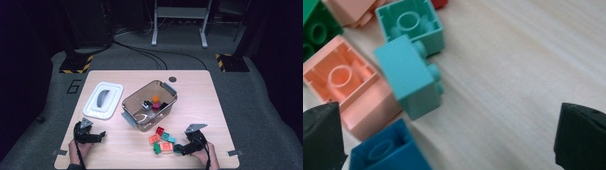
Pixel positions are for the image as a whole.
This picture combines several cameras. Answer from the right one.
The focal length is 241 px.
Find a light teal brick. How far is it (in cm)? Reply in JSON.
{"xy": [412, 76], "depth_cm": 11.1}
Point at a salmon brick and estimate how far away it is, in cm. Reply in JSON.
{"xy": [345, 82], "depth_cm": 13.6}
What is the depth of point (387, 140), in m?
0.12
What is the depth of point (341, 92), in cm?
13.1
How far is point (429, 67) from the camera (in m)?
0.12
